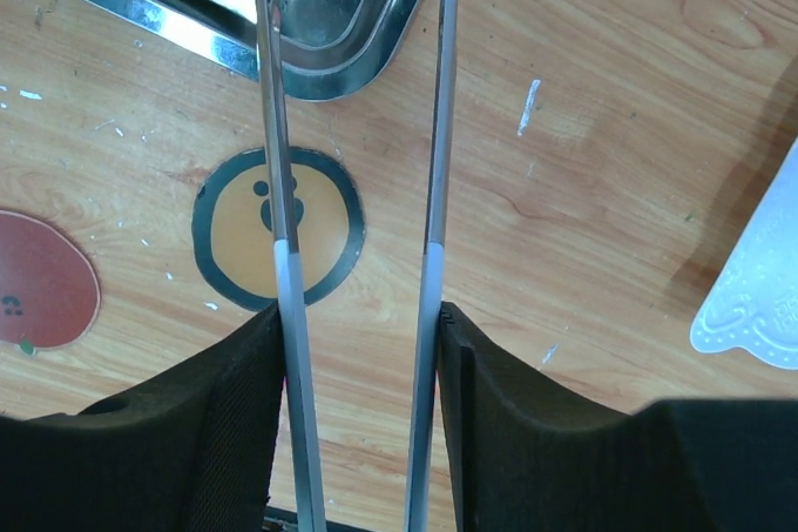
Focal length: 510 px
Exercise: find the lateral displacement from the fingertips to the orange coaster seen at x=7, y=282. Left by 18.7 cm.
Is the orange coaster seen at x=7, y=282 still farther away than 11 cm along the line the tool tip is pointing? No.
